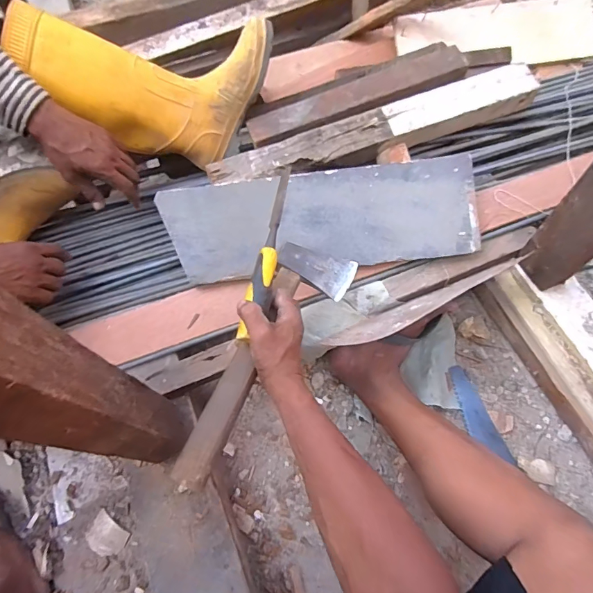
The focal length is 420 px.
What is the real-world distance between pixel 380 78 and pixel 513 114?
25.8 cm

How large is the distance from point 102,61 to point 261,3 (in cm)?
40.7

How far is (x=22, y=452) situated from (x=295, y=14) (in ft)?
3.28

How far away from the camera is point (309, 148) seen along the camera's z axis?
2.283 ft

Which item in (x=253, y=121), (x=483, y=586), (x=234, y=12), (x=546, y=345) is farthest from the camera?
(x=234, y=12)

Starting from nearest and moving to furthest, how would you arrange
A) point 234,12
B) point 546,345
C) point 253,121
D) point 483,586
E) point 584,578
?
point 584,578
point 483,586
point 546,345
point 253,121
point 234,12

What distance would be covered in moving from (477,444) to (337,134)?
1.684ft

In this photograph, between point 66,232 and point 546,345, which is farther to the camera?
point 66,232

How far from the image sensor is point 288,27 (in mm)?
923

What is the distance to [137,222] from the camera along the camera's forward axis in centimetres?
74.4

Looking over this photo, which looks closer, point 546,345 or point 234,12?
point 546,345

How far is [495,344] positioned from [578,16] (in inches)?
26.80

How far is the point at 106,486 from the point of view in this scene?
645 millimetres

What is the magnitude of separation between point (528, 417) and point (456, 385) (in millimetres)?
117

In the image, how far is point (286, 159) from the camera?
2.283 feet

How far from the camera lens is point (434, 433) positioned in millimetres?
562

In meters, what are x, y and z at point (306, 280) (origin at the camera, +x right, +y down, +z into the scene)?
(0.014, -0.022, 0.565)

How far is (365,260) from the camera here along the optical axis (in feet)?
2.15

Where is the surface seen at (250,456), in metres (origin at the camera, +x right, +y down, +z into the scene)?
(-0.073, 0.252, 0.661)

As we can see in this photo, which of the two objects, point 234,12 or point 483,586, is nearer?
point 483,586

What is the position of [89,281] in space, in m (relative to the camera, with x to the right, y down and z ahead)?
(-0.336, -0.024, 0.685)

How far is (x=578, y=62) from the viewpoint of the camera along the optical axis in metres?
0.84

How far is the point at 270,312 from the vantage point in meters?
0.52
